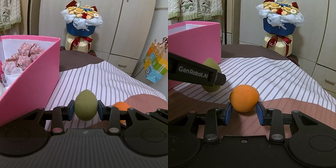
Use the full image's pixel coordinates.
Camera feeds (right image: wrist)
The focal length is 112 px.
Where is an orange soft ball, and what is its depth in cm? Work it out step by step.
Pixel: (244, 98)
Edges: (236, 110), (250, 85)
Apparent size = sqrt((250 - 236)^2 + (110 - 85)^2) = 29 px
Physical size ≈ 3.7 cm
Depth = focal length * physical size / apparent size = 112 * 3.7 / 29 = 14.3 cm
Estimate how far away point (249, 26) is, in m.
0.883
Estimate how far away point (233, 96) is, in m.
0.140
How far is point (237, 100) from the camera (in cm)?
13.7
